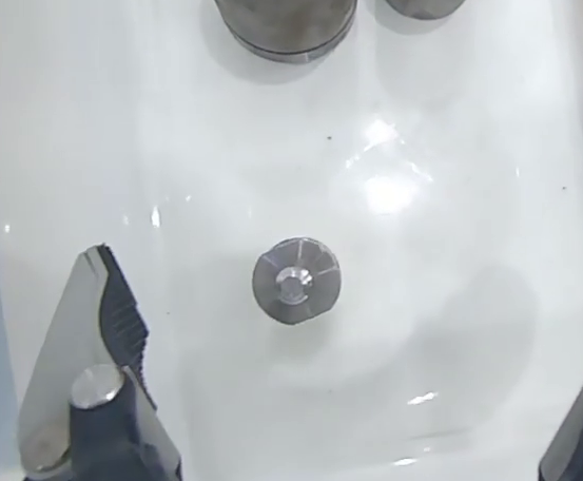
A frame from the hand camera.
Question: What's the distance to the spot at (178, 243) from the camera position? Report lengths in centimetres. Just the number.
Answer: 19.6

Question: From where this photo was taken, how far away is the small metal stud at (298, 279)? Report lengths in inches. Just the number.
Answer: 5.7

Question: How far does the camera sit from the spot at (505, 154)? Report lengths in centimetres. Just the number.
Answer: 18.5

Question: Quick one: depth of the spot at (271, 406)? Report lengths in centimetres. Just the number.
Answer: 19.4

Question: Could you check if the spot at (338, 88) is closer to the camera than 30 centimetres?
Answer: Yes

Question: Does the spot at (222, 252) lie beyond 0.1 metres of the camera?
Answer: Yes

